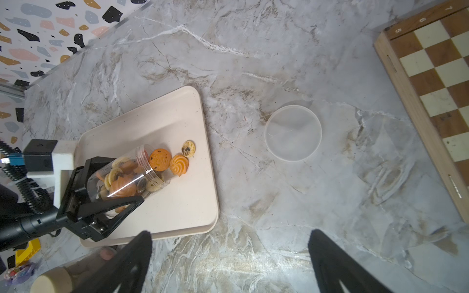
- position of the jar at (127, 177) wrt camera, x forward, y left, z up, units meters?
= [0.263, 0.165, -0.048]
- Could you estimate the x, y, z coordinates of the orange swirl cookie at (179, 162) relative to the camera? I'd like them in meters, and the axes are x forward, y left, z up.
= [0.317, 0.099, -0.030]
